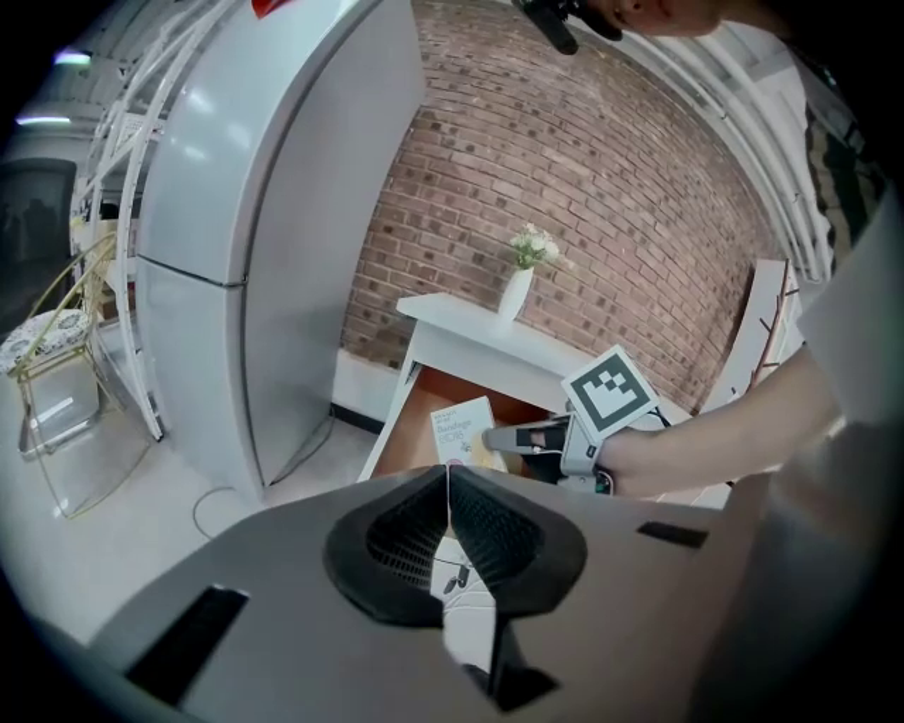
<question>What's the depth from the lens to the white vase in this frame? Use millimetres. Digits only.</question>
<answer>721</answer>
